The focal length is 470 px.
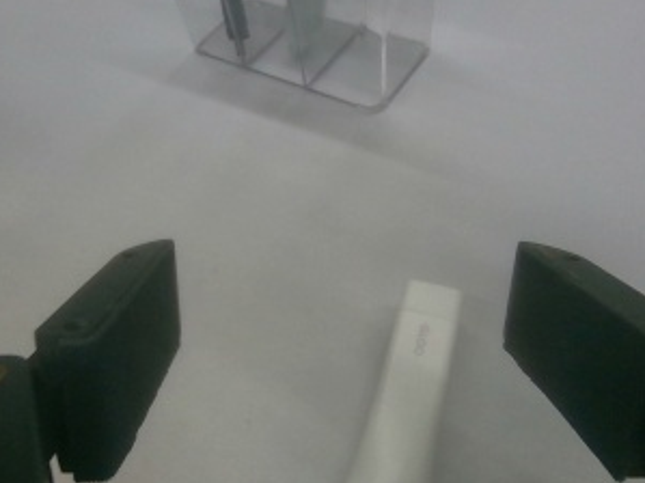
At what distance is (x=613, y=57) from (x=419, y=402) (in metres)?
0.205

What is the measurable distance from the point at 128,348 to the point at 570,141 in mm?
206

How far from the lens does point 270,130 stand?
0.233 m

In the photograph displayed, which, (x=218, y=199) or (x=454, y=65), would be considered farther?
(x=454, y=65)

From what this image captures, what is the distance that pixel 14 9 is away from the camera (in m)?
0.326

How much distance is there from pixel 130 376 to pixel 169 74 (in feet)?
0.773

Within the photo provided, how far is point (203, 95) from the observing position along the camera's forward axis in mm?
253

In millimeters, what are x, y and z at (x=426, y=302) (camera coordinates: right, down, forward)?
(33, 20, 154)

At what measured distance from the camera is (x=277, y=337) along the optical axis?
0.175 meters

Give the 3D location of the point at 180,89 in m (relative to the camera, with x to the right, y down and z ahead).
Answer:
(-0.080, -0.085, 0.258)

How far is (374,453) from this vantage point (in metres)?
0.130

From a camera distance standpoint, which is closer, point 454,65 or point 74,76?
point 454,65

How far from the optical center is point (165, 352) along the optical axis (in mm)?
85

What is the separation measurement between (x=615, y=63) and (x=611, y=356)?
0.216m

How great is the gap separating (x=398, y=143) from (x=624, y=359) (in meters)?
0.162

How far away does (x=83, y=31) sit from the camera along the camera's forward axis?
0.990 ft

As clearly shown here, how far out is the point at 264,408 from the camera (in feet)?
0.529

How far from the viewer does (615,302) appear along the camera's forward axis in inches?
2.90

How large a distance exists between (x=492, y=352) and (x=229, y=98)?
18.0cm

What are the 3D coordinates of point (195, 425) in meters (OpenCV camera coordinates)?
(-0.044, 0.064, 0.160)

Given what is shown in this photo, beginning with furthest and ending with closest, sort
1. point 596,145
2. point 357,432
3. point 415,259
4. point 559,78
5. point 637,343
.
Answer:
point 559,78 > point 596,145 > point 415,259 > point 357,432 > point 637,343

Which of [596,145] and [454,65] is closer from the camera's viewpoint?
[596,145]

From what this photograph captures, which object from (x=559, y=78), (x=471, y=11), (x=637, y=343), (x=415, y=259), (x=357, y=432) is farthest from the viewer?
(x=471, y=11)
